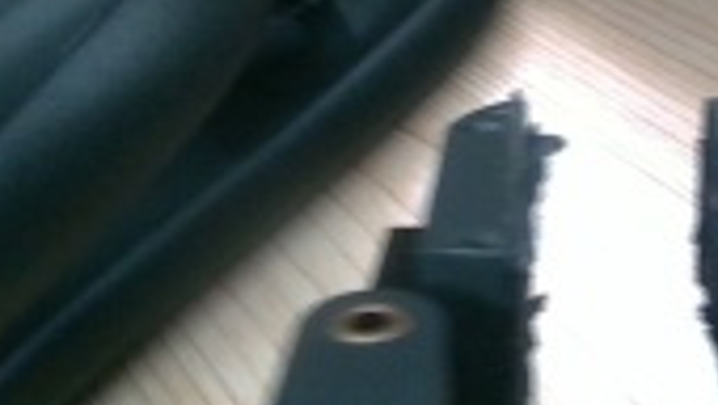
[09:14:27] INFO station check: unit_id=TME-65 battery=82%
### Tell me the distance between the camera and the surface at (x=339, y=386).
3 inches

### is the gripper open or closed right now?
it looks open, with a clear gap between the two fingers.

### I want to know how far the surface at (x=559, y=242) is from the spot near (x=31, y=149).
4 inches

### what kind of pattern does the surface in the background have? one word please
striped

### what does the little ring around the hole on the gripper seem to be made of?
brass-colored metal

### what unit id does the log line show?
the unit id in the log is TME-65.

